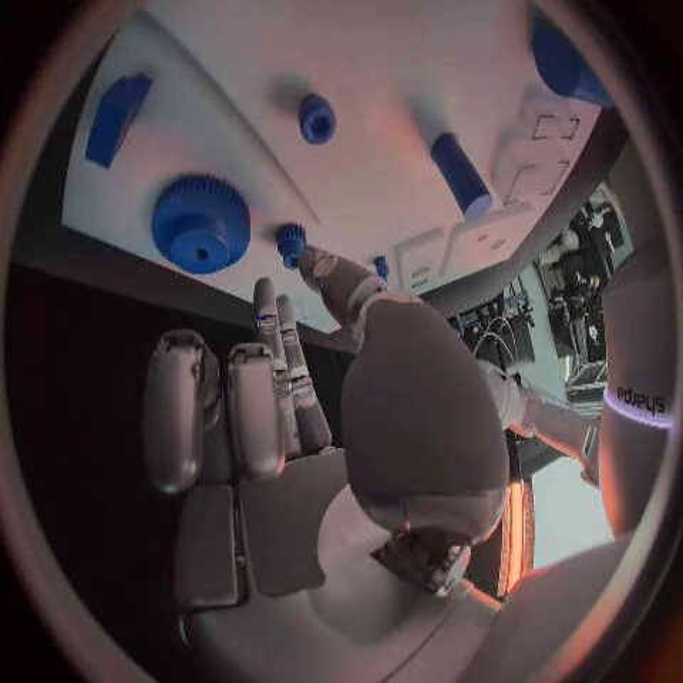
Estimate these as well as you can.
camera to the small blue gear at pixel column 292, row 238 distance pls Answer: 12.8 centimeters
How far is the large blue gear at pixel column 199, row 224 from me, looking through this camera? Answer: 7.9 centimeters
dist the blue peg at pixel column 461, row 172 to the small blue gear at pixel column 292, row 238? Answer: 11.1 centimeters
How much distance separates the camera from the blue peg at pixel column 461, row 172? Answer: 7.1 centimeters
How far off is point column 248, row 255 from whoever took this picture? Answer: 14.1 centimeters
